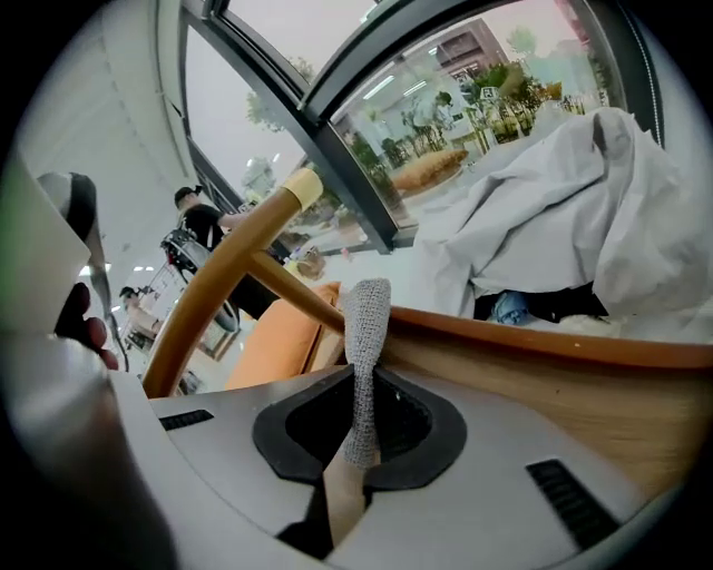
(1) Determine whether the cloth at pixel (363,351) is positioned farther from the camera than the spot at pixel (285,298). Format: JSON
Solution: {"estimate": false}
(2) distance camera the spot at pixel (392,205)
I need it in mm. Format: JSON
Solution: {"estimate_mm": 727}
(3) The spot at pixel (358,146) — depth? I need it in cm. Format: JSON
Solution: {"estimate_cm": 54.3}
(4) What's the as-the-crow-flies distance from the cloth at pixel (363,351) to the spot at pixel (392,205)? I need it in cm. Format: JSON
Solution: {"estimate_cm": 76.6}
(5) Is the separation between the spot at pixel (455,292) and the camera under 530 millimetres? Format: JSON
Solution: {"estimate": true}
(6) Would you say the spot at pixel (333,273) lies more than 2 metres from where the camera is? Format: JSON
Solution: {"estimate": false}
